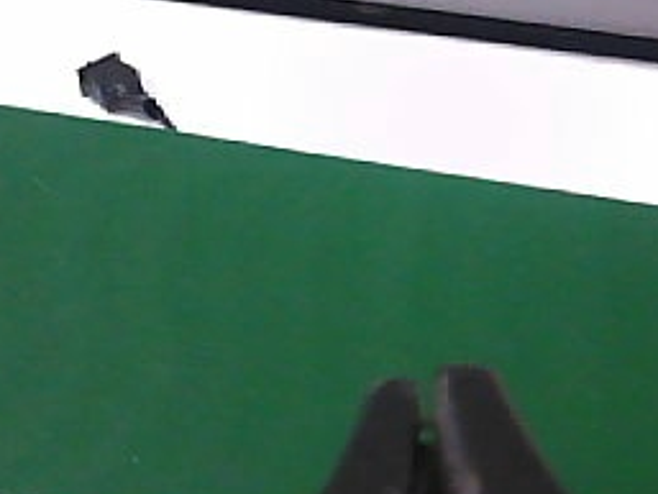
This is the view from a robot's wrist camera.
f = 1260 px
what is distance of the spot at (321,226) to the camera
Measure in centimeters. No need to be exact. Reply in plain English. 40 centimetres or so.
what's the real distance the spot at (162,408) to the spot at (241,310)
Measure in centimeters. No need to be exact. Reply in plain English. ~4 centimetres
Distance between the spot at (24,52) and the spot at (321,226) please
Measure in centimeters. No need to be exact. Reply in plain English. Looks like 25 centimetres.
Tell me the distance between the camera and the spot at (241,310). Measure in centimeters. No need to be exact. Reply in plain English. Depth: 38 centimetres.
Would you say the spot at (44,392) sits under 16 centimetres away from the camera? No.
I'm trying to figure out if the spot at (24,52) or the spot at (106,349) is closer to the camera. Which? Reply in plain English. The spot at (106,349) is the nearer one.
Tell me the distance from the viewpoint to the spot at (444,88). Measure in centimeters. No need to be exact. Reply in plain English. Roughly 57 centimetres.
